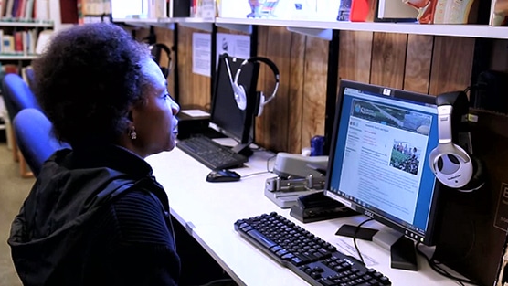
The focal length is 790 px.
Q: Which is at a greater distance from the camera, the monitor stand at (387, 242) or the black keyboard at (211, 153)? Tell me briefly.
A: My answer is the black keyboard.
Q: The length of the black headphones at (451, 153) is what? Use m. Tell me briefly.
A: I'd guess 0.21 m.
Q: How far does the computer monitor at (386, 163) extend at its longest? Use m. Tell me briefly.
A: 0.44 m or so.
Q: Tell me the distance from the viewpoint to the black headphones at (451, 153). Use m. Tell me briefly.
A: Roughly 1.64 m from the viewpoint.
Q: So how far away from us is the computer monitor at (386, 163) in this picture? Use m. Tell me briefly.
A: The depth is 1.86 m.
